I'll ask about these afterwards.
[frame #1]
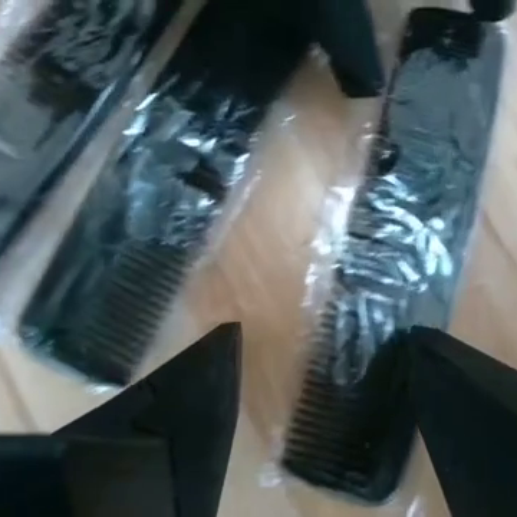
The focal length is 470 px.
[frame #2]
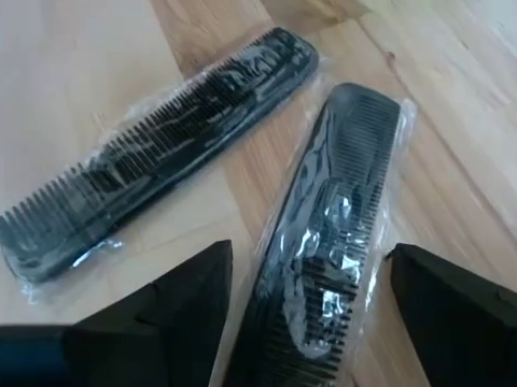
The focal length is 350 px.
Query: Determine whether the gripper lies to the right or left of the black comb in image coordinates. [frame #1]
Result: Left.
